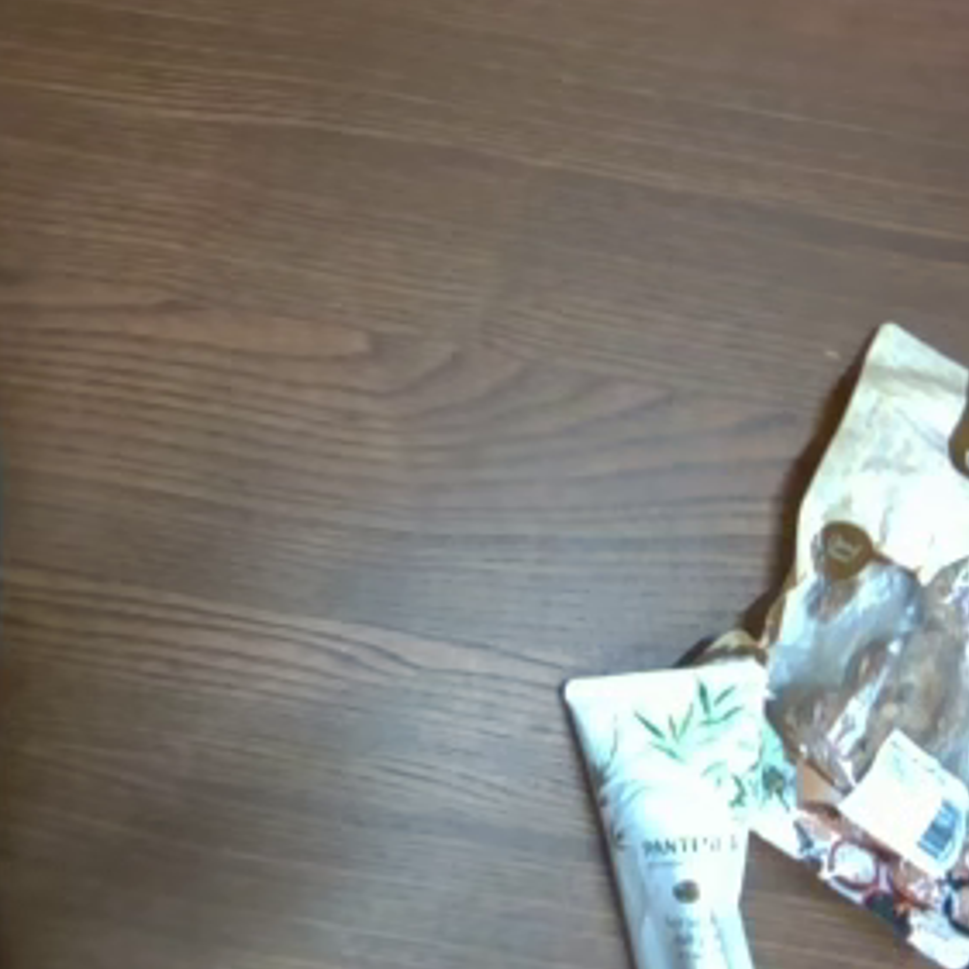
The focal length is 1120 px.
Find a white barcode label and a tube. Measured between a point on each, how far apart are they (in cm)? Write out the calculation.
White barcode label: pixel (905, 801), depth: about 43.6 cm
Tube: pixel (691, 770), depth: about 43.0 cm
Difference in the image plane: about 8.7 cm
Depth difference = 43.6 - 43.0 = 0.6 cm
Total distance = sqrt(difference in the image plane^2 + depth difference^2) = sqrt(8.7^2 + 0.6^2) = 8.7 cm
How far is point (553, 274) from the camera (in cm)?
48.0
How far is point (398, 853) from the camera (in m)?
0.453
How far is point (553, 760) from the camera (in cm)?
46.1
